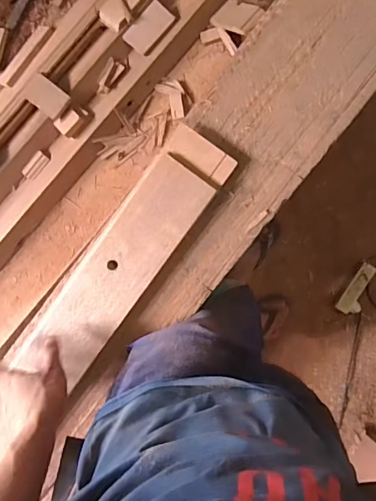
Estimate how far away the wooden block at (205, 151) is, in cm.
65.2
